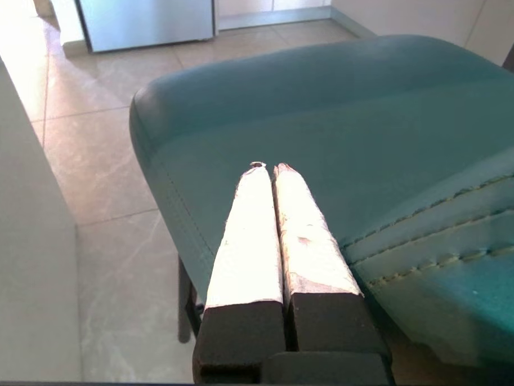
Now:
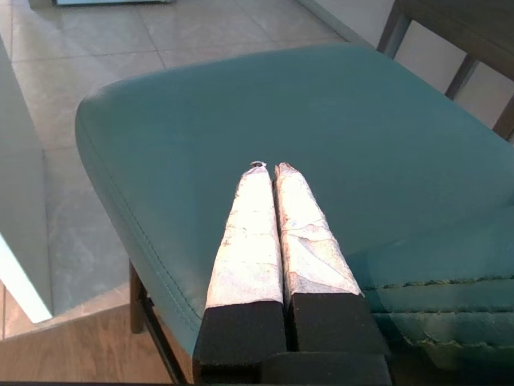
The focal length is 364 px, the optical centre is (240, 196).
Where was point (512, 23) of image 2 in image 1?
out of view
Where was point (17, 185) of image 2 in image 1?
[39, 308]
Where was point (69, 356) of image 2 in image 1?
out of view
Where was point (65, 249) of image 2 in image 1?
[101, 362]
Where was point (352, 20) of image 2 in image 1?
hidden
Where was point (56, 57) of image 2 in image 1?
[91, 110]
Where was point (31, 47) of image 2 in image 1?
[66, 100]
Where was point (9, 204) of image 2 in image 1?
[26, 349]
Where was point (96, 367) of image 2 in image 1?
out of view
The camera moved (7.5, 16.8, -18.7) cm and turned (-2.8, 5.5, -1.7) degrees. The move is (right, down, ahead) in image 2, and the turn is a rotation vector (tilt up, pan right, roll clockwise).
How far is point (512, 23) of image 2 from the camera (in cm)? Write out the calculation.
Match in image 1: out of view, so can't triangulate
Depth by eye ≈ 77.4 cm
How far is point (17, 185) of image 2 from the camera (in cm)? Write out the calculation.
Match in image 1: (39, 308)
Lens distortion: small
Corrected for the turn = (39, 308) rotated by (2.8, -5.5, 1.7) degrees = (-9, 288)
Shift in y = 288 - 185 = 103 px
Pixels from centre = 288 - 196 = 92 px
Depth = (focal length * move down - pixels from centre * move ahead) / shift = (364 * 16.8 - 92 * (-18.7)) / 103 = (6115.2 - (-1720.4)) / 103 = 7835.6 / 103 = 76.1 cm
